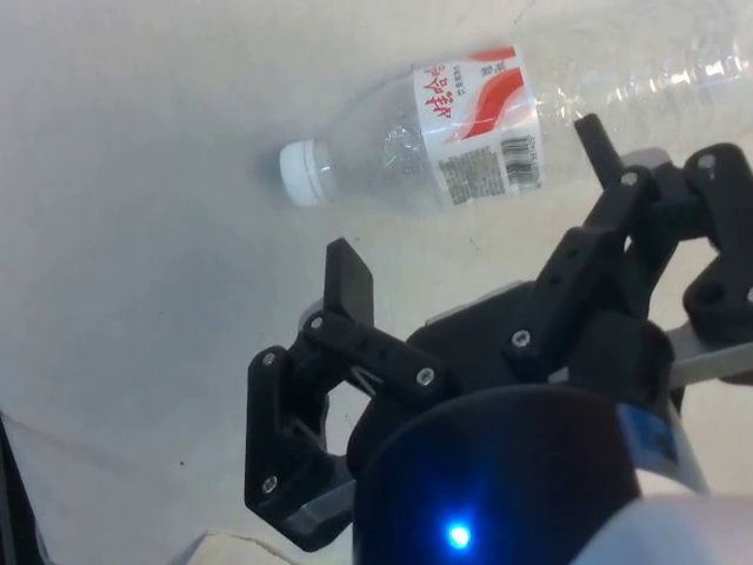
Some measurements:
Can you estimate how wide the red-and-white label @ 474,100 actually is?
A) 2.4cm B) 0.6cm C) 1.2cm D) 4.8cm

D) 4.8cm

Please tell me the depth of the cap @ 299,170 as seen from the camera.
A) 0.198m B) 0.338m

B) 0.338m

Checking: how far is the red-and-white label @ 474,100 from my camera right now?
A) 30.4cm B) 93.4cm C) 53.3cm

A) 30.4cm

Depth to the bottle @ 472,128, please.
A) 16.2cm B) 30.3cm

B) 30.3cm

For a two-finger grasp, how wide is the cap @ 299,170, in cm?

1.8cm

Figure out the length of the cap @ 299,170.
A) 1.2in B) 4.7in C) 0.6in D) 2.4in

A) 1.2in

